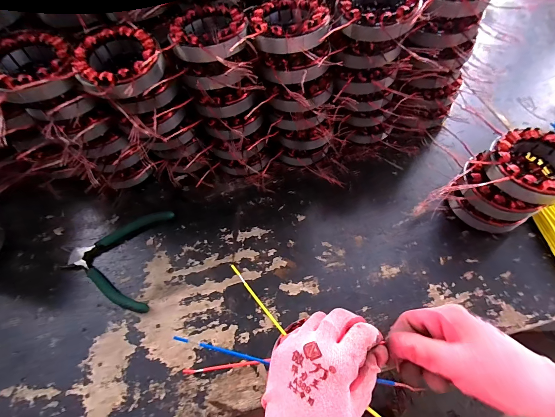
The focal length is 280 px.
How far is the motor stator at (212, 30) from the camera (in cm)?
30.7
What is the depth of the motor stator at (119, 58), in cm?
29.2
